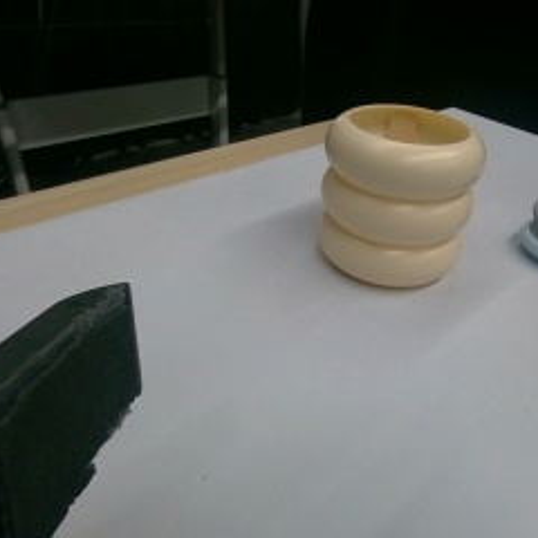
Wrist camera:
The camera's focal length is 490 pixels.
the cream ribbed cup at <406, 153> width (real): 9 centimetres
